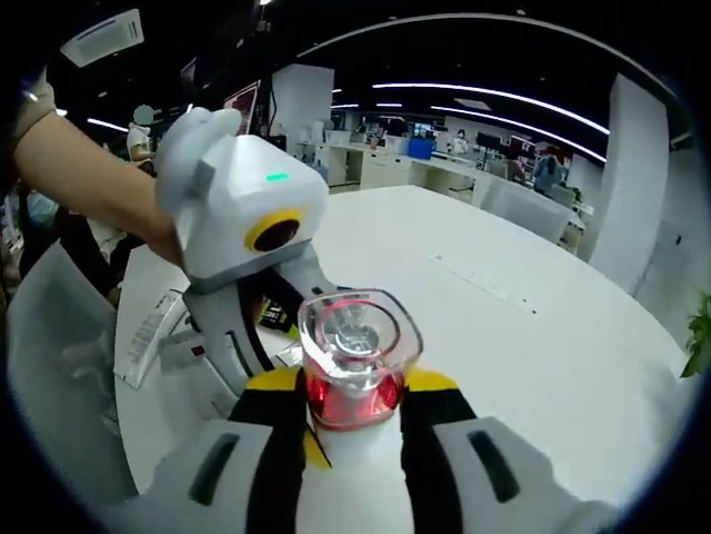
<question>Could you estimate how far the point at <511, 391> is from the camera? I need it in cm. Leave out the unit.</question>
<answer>20.4</answer>
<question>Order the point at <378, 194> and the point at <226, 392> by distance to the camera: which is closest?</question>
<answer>point at <226, 392></answer>
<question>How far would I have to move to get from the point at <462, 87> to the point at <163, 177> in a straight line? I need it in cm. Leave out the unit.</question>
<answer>529.0</answer>
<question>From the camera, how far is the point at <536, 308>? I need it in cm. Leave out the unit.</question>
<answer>33.4</answer>
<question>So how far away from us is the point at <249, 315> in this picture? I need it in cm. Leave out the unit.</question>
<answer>12.6</answer>
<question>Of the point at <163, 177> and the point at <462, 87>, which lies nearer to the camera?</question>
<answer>point at <163, 177></answer>
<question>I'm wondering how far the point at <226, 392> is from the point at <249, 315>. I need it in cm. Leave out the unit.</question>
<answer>13.9</answer>
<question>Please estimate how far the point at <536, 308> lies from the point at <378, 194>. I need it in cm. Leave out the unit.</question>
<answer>68.5</answer>
